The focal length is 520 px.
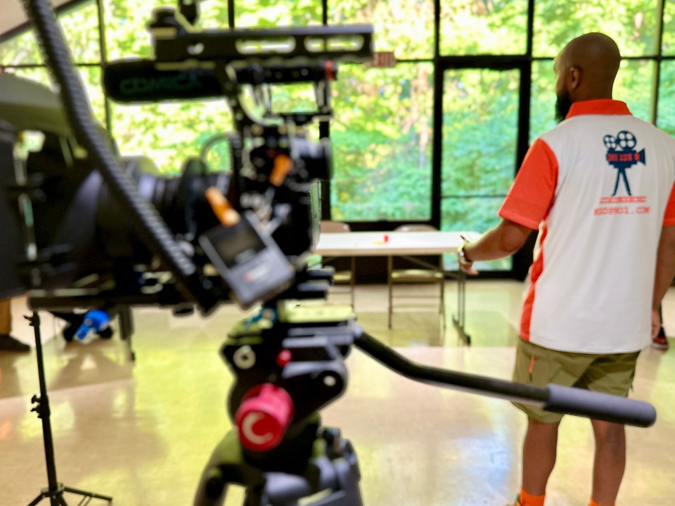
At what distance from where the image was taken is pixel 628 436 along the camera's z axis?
7.82 ft

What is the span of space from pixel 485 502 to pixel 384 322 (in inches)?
92.4

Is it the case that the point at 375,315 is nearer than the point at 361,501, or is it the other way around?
the point at 361,501

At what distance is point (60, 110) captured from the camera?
65cm

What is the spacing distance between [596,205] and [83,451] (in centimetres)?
230

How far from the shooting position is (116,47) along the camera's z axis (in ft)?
18.8

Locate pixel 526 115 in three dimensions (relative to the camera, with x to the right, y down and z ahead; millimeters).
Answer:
(2068, -1508, 5634)

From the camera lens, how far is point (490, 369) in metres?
3.22

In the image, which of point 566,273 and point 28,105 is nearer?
point 28,105

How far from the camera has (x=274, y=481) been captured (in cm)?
63

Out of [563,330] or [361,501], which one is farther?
[563,330]

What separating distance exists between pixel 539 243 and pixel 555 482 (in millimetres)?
1112

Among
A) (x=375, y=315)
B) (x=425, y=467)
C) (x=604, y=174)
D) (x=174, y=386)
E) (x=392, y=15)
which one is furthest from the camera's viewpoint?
(x=392, y=15)

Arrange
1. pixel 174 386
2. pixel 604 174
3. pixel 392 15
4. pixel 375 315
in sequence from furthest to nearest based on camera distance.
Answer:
pixel 392 15, pixel 375 315, pixel 174 386, pixel 604 174

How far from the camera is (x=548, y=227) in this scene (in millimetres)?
1458

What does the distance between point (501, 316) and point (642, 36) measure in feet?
12.1

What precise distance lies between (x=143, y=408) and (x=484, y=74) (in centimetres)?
475

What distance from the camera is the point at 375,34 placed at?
0.61 metres

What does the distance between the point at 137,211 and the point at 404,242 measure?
11.0ft

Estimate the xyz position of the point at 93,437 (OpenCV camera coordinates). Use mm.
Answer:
(-1139, 864, 2437)

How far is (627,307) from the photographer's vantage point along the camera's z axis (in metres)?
1.42

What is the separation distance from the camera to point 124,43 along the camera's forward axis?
5739 millimetres

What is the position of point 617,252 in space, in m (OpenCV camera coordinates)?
(0.76, 0.00, 1.39)
